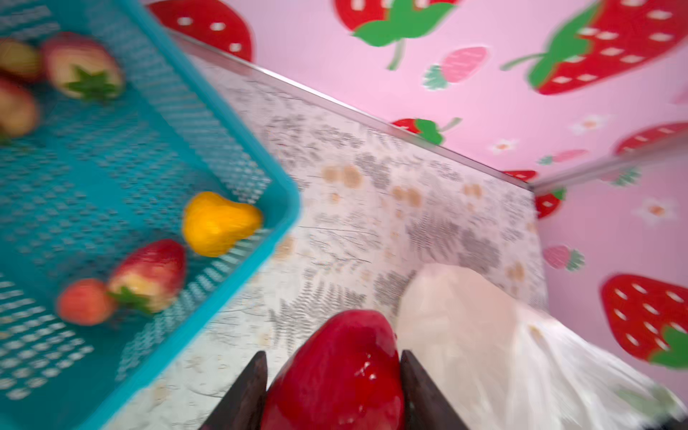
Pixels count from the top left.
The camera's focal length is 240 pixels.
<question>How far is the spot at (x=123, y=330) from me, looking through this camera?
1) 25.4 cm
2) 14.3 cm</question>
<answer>1) 25.4 cm</answer>
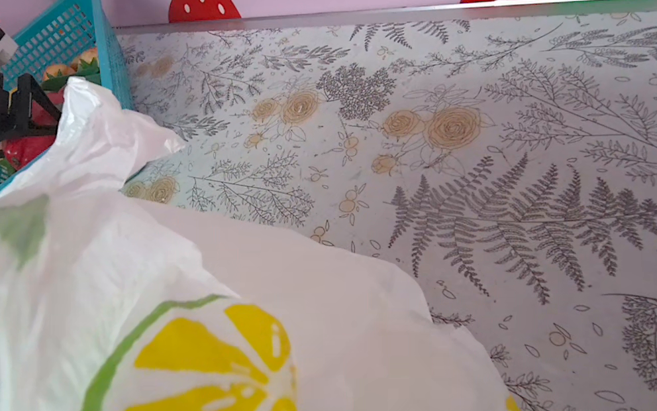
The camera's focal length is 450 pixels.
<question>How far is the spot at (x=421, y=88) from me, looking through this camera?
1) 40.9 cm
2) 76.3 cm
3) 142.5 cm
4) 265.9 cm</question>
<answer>1) 40.9 cm</answer>
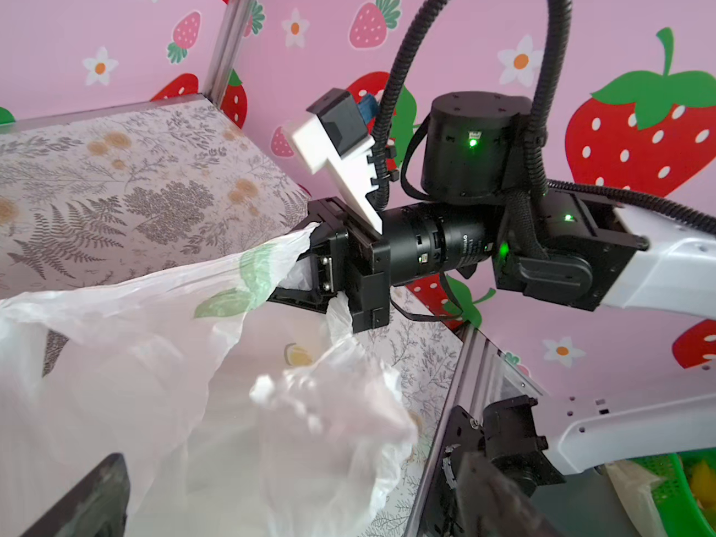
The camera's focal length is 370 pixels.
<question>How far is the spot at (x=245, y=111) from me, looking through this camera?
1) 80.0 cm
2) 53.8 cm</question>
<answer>1) 80.0 cm</answer>
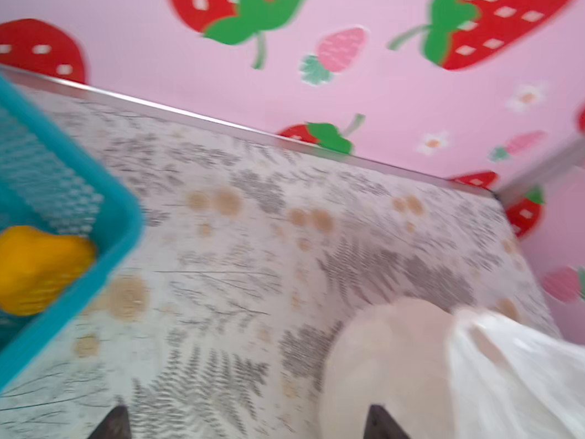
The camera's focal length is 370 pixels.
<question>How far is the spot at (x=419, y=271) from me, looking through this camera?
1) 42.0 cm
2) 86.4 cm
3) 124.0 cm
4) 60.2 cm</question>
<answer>4) 60.2 cm</answer>
